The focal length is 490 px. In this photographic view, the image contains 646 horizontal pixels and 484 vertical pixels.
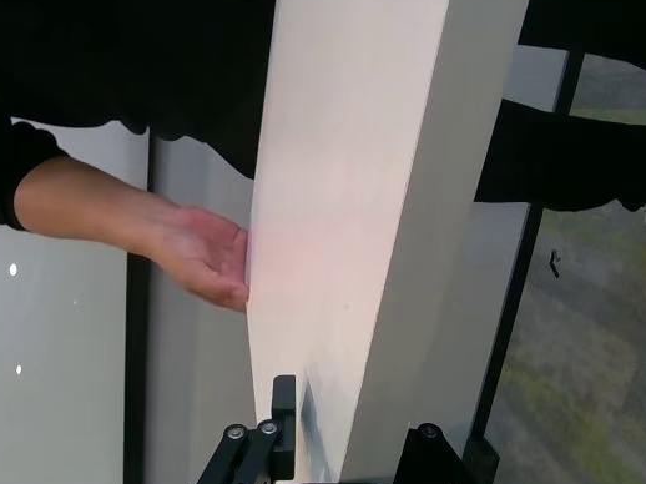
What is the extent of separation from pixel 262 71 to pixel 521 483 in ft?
4.128

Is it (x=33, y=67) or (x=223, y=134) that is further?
(x=223, y=134)

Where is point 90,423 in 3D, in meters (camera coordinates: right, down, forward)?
(-0.629, 0.490, 1.262)

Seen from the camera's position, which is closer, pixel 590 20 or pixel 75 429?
pixel 590 20

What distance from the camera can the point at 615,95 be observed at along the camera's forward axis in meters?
1.116

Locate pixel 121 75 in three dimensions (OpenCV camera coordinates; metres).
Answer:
(-0.207, -0.171, 0.499)

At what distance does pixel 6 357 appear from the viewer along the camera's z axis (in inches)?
46.19

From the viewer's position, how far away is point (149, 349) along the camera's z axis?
4.042 ft

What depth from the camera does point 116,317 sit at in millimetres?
1196

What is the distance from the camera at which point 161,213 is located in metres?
0.470

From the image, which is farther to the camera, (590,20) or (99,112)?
(590,20)

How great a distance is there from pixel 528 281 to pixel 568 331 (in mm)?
201

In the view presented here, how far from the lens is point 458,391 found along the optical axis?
4.849ft

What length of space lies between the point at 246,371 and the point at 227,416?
150 millimetres

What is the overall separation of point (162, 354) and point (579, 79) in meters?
1.244

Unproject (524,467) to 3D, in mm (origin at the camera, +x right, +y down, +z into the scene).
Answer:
(532, 596, 1286)

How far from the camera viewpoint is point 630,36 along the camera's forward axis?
66.0 cm

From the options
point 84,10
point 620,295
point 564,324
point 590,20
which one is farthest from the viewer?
point 564,324

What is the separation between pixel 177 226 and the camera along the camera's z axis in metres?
0.462

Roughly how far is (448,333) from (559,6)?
97.2cm

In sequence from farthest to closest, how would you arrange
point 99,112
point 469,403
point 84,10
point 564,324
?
1. point 469,403
2. point 564,324
3. point 99,112
4. point 84,10

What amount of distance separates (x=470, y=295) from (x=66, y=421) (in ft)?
3.804

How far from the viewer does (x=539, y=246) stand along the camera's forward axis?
1318 mm
